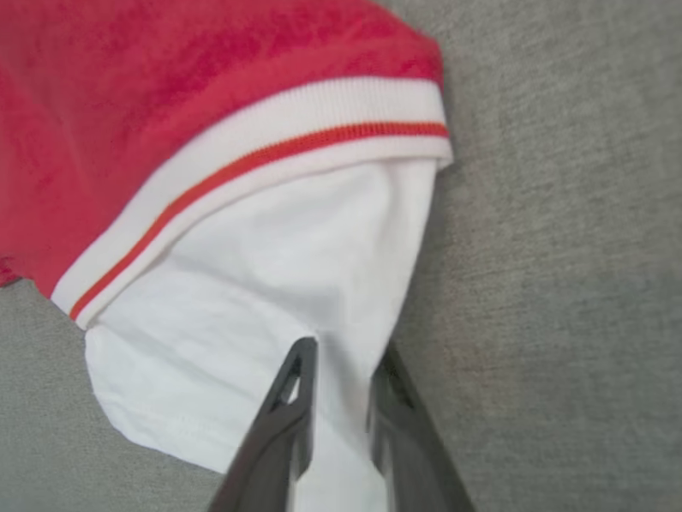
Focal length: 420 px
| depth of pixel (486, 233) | 9.3 cm |
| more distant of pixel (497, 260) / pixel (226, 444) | Pixel (226, 444) |
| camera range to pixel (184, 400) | 13.7 cm |
